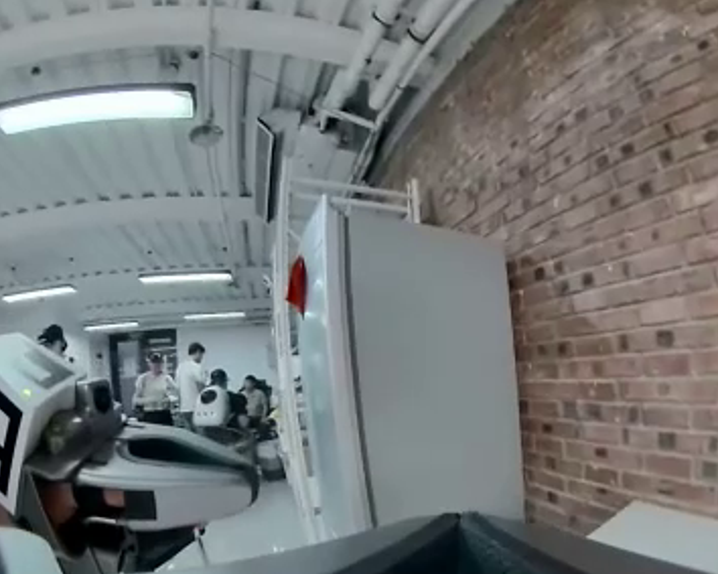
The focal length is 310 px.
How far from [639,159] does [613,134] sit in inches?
4.44

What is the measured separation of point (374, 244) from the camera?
2.453ft

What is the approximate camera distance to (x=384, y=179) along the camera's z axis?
2.209 meters

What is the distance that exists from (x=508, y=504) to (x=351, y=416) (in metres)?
0.566

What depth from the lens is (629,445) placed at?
1.519 ft

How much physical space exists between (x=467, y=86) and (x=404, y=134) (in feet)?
2.174

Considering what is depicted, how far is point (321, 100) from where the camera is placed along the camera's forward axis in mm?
2109

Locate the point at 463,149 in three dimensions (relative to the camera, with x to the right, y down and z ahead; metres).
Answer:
(0.413, -0.616, 1.288)

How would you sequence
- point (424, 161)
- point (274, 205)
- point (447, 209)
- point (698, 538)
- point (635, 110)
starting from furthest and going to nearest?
1. point (274, 205)
2. point (424, 161)
3. point (447, 209)
4. point (635, 110)
5. point (698, 538)

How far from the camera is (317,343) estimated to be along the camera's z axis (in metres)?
0.752

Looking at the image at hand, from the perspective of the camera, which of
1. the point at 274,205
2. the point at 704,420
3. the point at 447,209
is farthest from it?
the point at 274,205

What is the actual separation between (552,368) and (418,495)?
52.5cm

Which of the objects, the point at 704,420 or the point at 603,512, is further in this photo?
the point at 603,512

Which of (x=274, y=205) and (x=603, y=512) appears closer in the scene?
(x=603, y=512)

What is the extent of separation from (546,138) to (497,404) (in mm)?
842

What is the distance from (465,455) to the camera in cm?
67.7

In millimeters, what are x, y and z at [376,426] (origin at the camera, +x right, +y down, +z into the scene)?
(26, 302, 634)

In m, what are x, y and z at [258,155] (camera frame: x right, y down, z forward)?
(-0.749, -0.958, 2.345)

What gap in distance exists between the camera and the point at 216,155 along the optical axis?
8.803 ft

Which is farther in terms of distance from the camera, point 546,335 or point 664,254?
point 546,335

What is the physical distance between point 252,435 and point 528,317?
3.406m

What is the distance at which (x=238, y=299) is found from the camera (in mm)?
4987

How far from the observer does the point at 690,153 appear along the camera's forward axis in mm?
416
